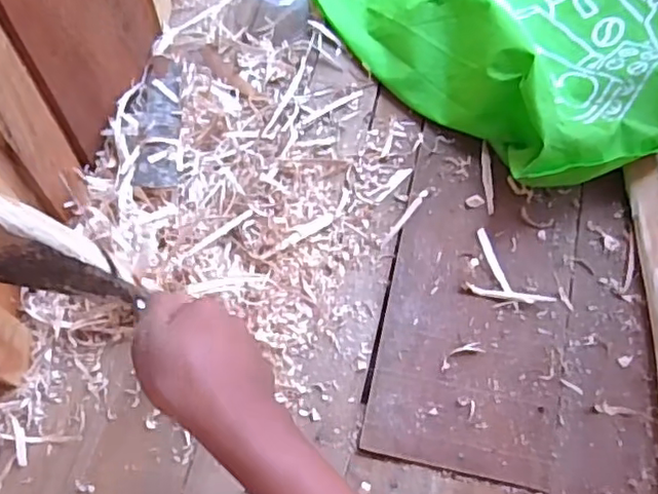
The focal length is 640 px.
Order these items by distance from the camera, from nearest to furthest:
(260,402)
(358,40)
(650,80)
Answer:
(260,402)
(650,80)
(358,40)

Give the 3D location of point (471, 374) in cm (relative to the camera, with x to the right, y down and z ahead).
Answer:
(14.9, 13.5, 65.9)

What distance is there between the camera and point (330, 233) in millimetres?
718

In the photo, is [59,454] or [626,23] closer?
[59,454]

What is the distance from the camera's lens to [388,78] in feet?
2.67

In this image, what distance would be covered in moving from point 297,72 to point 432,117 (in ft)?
0.59

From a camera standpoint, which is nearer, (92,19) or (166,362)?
(166,362)

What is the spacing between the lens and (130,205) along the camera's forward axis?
661 millimetres

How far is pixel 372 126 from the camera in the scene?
79.6 cm

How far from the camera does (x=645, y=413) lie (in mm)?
642

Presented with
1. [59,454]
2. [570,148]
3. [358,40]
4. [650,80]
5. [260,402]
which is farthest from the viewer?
[358,40]

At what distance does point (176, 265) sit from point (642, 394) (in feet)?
1.63

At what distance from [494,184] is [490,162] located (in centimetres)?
2.7

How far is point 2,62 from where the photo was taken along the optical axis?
540mm

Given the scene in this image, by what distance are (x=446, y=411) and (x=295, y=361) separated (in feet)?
0.54

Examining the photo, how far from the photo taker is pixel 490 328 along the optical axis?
67.9cm

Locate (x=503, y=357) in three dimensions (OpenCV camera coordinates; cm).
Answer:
(18.4, 11.9, 66.6)

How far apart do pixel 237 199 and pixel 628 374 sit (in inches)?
17.97

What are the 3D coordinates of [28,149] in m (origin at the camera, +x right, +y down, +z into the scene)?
(-0.284, -0.090, 0.605)

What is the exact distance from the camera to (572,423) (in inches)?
25.30

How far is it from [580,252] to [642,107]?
179mm

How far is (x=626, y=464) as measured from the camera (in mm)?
627
